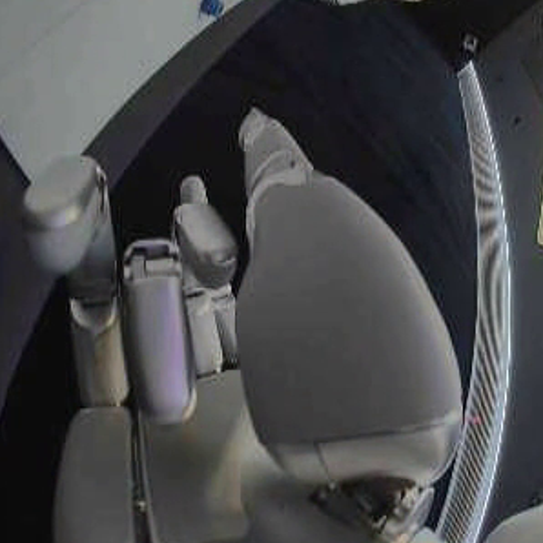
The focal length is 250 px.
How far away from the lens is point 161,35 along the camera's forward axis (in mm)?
168

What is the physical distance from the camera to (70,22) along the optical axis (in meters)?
0.077

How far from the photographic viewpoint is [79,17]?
0.080m

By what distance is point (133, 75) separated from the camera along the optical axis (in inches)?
6.74

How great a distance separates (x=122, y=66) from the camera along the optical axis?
0.148 meters

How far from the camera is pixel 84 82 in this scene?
0.119m
